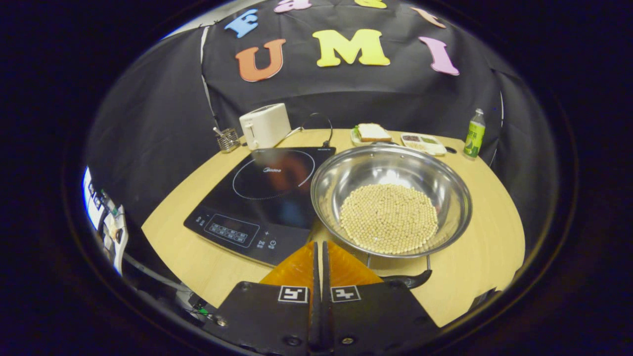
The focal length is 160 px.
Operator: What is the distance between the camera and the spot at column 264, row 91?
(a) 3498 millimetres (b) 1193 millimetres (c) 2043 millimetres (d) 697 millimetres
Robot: (d)
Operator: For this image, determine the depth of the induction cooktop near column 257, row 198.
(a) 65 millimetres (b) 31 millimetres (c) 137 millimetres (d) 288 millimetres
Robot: (d)
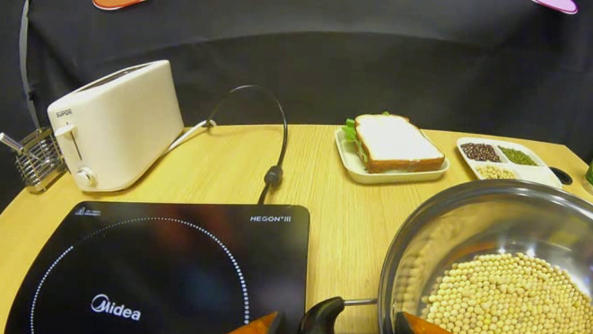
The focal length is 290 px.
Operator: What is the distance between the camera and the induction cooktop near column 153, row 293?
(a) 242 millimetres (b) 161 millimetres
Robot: (b)
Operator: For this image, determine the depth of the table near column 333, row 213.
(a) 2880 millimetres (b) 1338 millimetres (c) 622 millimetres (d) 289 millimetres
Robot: (d)
